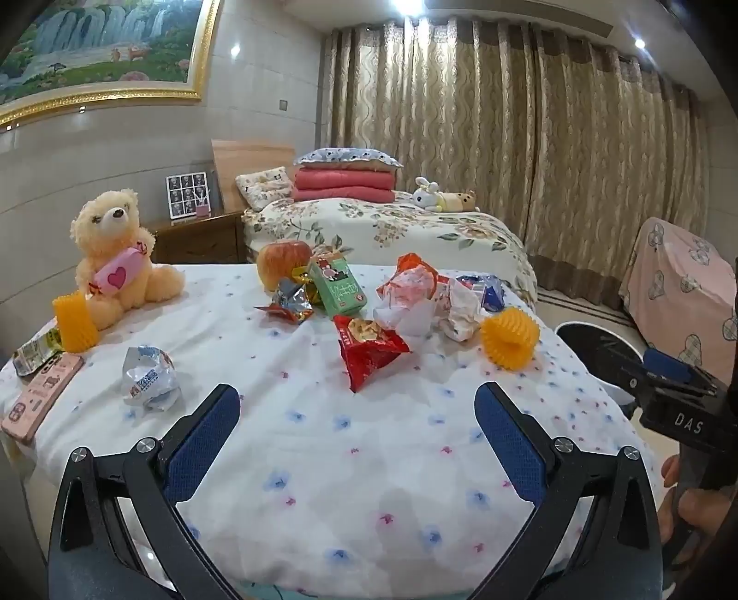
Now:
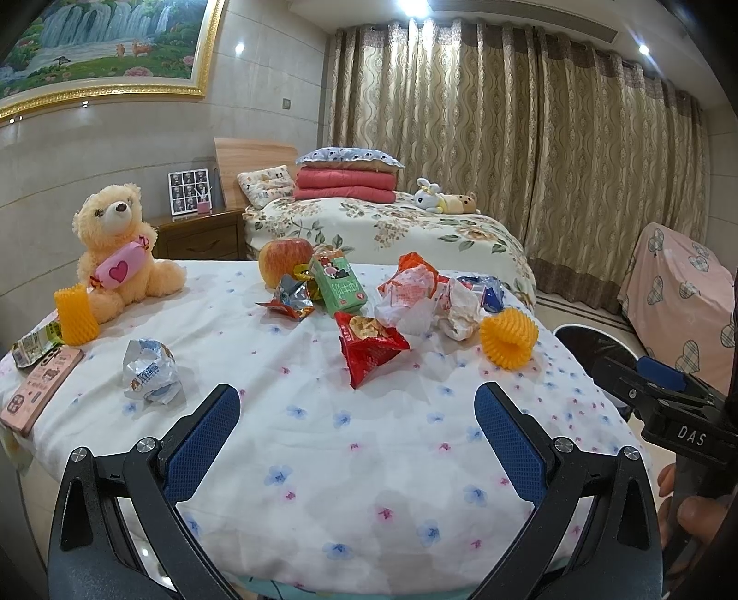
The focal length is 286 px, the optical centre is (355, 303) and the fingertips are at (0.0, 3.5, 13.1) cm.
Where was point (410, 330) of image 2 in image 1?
[410, 331]
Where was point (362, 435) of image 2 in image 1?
[363, 439]
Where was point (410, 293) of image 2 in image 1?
[409, 294]
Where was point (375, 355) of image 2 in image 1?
[374, 358]
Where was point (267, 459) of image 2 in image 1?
[266, 464]
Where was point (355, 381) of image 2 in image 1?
[355, 384]
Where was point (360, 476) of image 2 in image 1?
[361, 481]
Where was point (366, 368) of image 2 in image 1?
[365, 371]
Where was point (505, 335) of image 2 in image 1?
[506, 334]
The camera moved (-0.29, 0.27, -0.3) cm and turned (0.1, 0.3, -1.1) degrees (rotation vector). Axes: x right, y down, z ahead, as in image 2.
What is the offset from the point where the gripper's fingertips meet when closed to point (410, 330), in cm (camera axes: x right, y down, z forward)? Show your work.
Match in image 1: (410, 331)
Lens distortion: small
Without the rotation = (410, 331) rotated by (-0.1, -0.3, 1.1) degrees = (408, 333)
Shift in y = 333 - 330 = 3 px, too small to triangulate
Depth by eye: about 33.6 cm
Right of the camera = (x - centre x) * depth / focal length = (410 - 355) * 33.6 / 286 = 6.5 cm
Down from the camera = (y - centre y) * depth / focal length = (330 - 303) * 33.6 / 286 = 3.2 cm
Offset = (right, down, depth) - fingertips = (6.5, 3.2, 33.6) - (0.0, 3.5, 13.1) = (6.5, -0.3, 20.5) cm
Between the fingers? no
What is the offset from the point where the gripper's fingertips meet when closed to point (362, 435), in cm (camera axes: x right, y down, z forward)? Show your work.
Match in image 1: (363, 439)
Lens distortion: small
Without the rotation = (363, 439) rotated by (-0.1, -0.3, 1.1) degrees = (359, 440)
Shift in y = 440 - 435 = 5 px, too small to triangulate
Depth by eye: about 20.0 cm
Right of the camera: about 0.6 cm
Down from the camera: about 10.0 cm
Offset = (right, down, depth) - fingertips = (0.6, 10.0, 20.0) - (0.0, 3.5, 13.1) = (0.6, 6.5, 6.9) cm
Between the fingers? no
